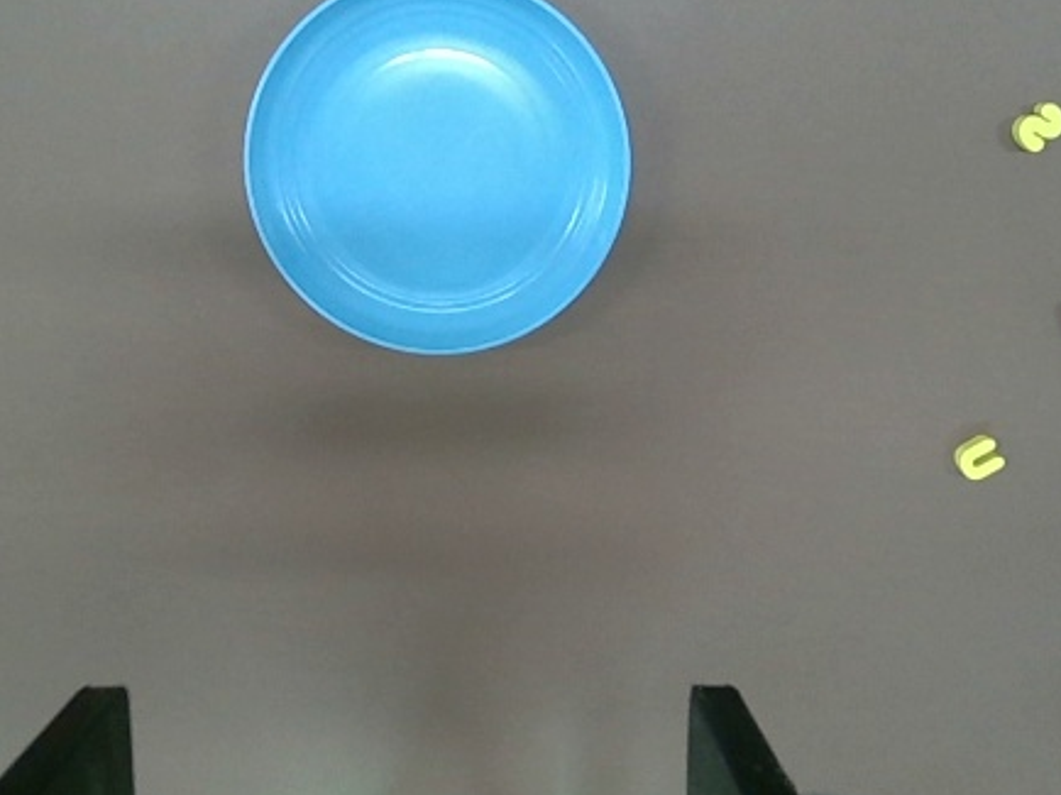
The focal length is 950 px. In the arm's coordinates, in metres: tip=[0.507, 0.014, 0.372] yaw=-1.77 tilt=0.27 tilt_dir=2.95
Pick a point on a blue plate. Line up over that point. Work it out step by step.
Blue plate: at (441, 160)
Spot straight below the gripper: (448, 220)
Error right in the image ≈ -0.002 m
Error up in the image ≈ 0.032 m
Image right, in the arm's axes = (cos(yaw), sin(yaw)) = (cos(-1.77), sin(-1.77)) = (-0.198, -0.980)
Image up, in the arm's axes = (-sin(yaw), cos(yaw)) = (0.980, -0.198)
Move = error right · image right + error up · image up = -0.002 · (-0.198, -0.980) + 0.032 · (0.980, -0.198) = (0.032, -0.004) m
Goal = tip + move = (0.507, 0.014) + (0.032, -0.004) = (0.539, 0.010) m
Distance to move = √(0.032² + (-0.004)²) = 0.032 m
Lined up to begin with (within 0.02 m)? 0.032 ≥ 0.02, so no
